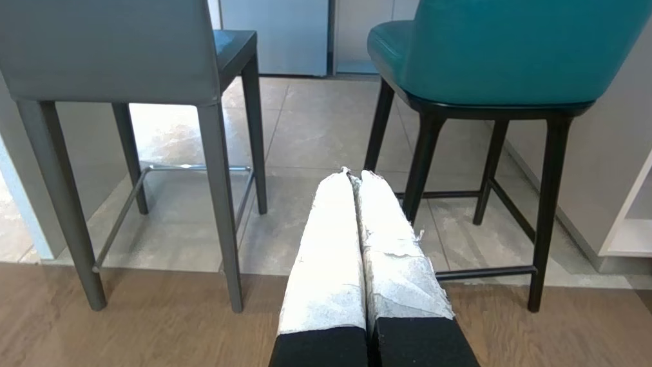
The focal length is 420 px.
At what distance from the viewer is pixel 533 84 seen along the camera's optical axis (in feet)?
2.333

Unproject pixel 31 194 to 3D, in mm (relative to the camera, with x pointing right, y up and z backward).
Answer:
(-771, -28, -1054)

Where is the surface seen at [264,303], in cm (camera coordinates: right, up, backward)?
(-16.0, -30.9, -104.9)

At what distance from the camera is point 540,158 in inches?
57.07

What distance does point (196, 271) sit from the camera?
1135 millimetres

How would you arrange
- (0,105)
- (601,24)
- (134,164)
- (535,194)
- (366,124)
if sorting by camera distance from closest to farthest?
(601,24) < (0,105) < (134,164) < (535,194) < (366,124)

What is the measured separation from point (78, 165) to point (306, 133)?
3.190 feet

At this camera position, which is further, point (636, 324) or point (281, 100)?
point (281, 100)

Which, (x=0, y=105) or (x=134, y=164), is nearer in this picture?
(x=0, y=105)

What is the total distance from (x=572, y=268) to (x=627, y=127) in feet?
1.376

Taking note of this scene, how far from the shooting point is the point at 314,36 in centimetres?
249.1

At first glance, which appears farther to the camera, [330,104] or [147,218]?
[330,104]

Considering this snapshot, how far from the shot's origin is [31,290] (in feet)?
3.416

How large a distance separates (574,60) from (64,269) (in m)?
1.280

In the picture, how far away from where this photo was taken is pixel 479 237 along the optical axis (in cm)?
130.7

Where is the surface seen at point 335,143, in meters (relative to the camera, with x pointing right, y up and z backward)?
(0.041, 0.174, -1.853)

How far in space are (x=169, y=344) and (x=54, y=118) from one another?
543 mm

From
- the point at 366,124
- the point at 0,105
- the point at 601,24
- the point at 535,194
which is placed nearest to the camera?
the point at 601,24

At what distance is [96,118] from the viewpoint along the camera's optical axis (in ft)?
4.442

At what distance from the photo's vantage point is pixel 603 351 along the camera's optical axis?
95.5 centimetres

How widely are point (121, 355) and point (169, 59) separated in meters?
0.655

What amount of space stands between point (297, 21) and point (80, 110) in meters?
1.501

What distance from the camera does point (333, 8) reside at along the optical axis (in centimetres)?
247.0
